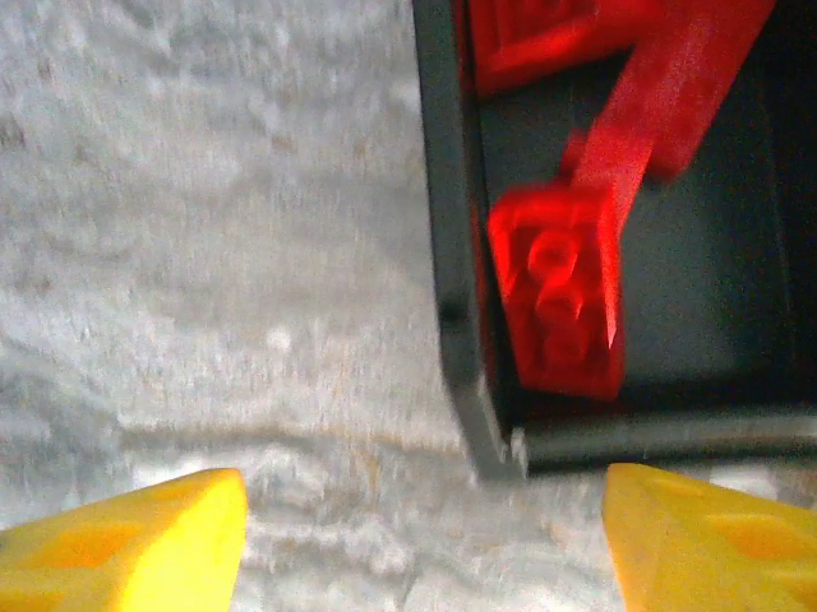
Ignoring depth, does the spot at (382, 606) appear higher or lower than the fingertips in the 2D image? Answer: lower
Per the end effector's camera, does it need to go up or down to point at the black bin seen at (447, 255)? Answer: up
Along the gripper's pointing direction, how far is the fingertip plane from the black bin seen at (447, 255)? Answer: 4.1 cm
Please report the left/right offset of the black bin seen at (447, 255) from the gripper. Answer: 0.6 cm to the right
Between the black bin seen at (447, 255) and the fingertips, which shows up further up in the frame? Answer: the black bin seen at (447, 255)
